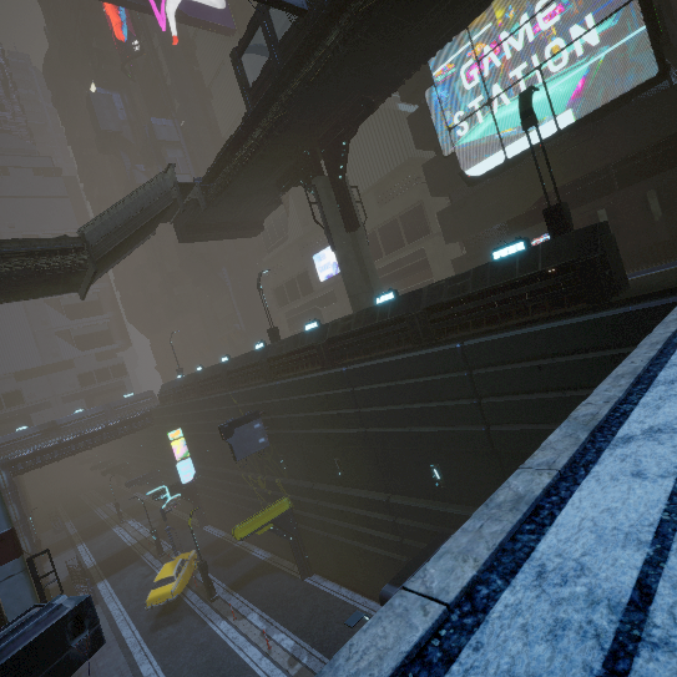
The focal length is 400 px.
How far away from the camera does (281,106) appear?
17.4m

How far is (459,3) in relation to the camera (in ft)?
45.7

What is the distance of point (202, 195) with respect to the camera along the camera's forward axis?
76.6ft

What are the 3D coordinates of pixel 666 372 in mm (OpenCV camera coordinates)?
(3118, 321, 3660)

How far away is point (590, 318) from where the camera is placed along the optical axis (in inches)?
377

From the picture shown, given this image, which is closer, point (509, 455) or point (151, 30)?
point (509, 455)

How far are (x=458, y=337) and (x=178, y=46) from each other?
62.9m

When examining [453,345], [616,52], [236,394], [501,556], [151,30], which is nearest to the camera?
[501,556]

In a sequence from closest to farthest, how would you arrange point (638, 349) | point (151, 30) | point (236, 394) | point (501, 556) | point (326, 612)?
point (501, 556) < point (638, 349) < point (326, 612) < point (236, 394) < point (151, 30)

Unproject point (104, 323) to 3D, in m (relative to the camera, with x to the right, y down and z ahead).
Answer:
(-45.02, -2.84, 78.94)

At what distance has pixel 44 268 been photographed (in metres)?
18.8

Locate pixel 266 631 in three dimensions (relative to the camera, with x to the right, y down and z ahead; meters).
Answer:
(-3.68, 15.11, 20.65)

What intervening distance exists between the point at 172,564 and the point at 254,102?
1112 inches

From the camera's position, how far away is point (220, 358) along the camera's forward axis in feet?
211

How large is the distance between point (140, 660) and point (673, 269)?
99.4 feet

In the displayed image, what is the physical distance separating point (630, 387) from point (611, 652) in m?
2.91

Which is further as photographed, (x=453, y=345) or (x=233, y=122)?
(x=233, y=122)

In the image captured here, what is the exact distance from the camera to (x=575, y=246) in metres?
10.2

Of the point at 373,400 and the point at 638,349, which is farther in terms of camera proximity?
the point at 373,400

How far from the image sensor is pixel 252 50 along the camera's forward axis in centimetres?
1954

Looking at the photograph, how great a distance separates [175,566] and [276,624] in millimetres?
9513

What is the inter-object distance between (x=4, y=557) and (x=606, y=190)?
96.3 ft

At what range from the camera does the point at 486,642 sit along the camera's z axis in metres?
1.48
